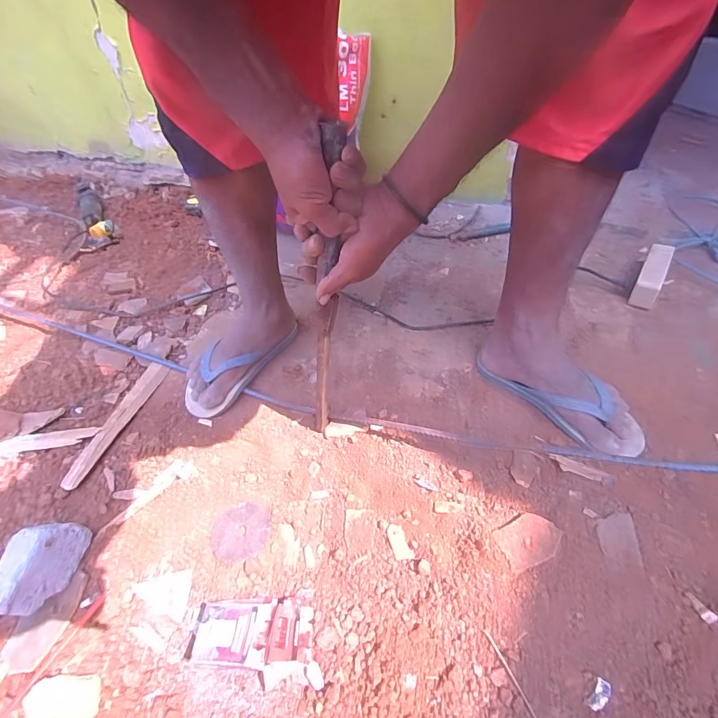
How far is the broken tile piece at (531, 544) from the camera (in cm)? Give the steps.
Edges: (505, 556), (556, 526)
True span ≈ 7.1 cm
Apparent span = √((556 - 505)² + (556 - 526)²) = 59 px
Focal length ≈ 390 px
Distance = focal length × true span / apparent span = 390 × 7.1 / 59 = 46.9 cm
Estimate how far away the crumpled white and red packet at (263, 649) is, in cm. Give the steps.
Edges: (184, 659), (318, 663)
True span ≈ 14.6 cm
Apparent span = √((318 - 184)² + (663 - 659)²) = 134 px
Distance = focal length × true span / apparent span = 390 × 14.6 / 134 = 42.5 cm
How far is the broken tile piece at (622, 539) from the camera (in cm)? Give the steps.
Edges: (622, 512), (637, 567)
True span ≈ 6.9 cm
Apparent span = √((637 - 622)² + (567 - 512)²) = 57 px
Distance = focal length × true span / apparent span = 390 × 6.9 / 57 = 47.2 cm
